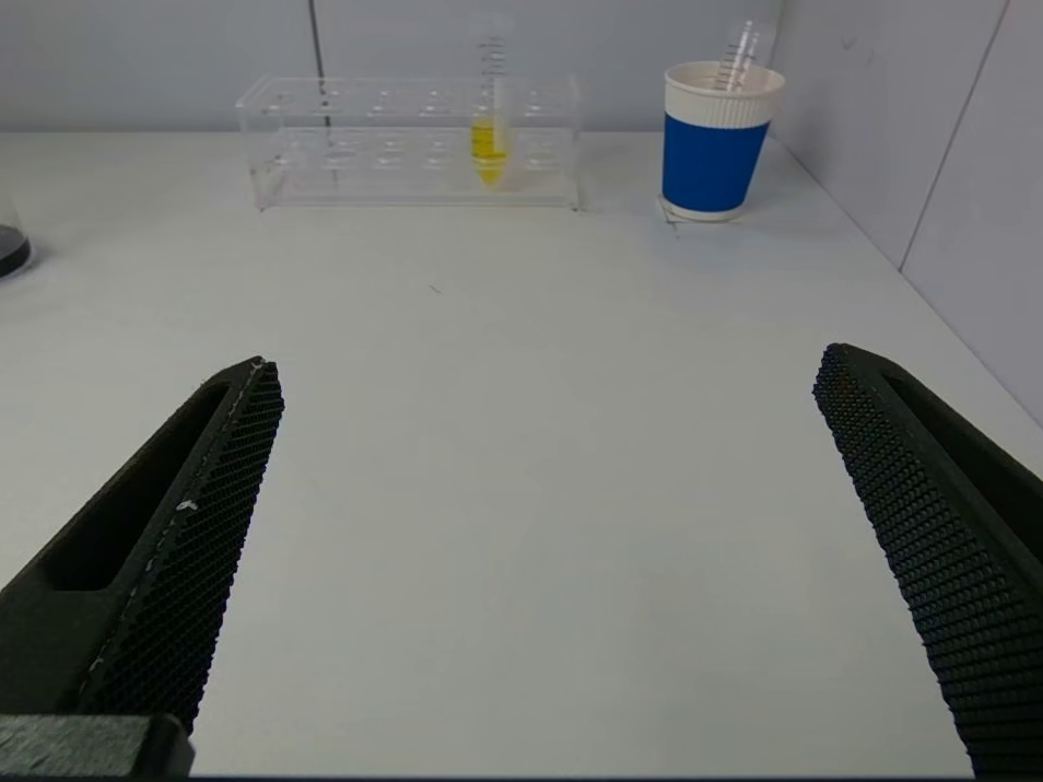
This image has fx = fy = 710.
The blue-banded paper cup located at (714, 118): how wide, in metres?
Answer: 0.063m.
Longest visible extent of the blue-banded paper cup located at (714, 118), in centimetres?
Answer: 8.9cm.
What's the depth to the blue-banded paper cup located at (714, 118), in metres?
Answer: 0.451m.
